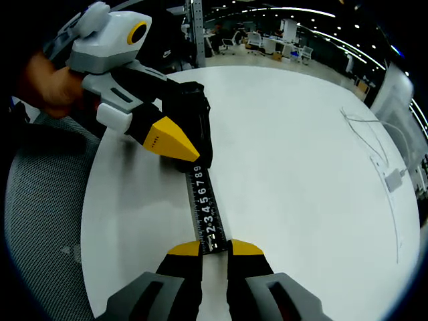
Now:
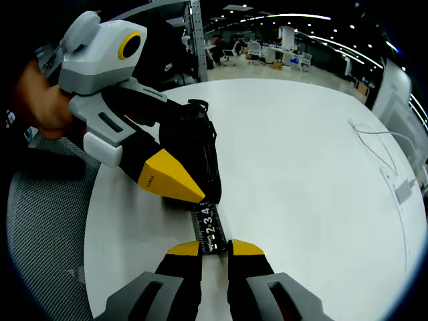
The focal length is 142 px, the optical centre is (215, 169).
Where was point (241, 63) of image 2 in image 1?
[240, 53]
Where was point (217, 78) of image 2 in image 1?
[214, 65]
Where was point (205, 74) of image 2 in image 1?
[203, 62]
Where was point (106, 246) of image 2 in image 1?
[103, 216]
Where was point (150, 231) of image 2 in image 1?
[147, 197]
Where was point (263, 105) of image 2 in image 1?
[257, 89]
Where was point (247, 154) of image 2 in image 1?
[239, 130]
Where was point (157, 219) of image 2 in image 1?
[154, 186]
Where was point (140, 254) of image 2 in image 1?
[135, 220]
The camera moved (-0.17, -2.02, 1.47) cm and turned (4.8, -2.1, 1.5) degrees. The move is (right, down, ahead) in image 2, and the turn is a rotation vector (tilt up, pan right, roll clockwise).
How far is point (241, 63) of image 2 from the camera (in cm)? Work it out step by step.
Match in image 1: (240, 53)
Lens distortion: too large to triangulate
Estimated depth ≈ 309.6 cm
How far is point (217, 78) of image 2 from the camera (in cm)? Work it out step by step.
Match in image 1: (214, 65)
Lens distortion: too large to triangulate
Estimated depth ≈ 240.5 cm
